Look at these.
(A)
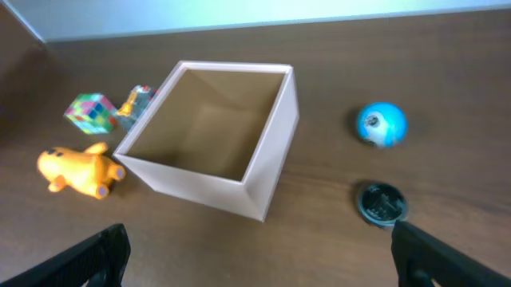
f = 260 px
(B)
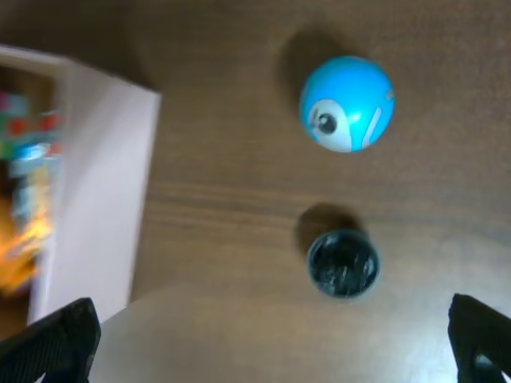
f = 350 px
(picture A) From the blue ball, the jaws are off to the left as seen in the photo.
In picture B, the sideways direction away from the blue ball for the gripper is left.
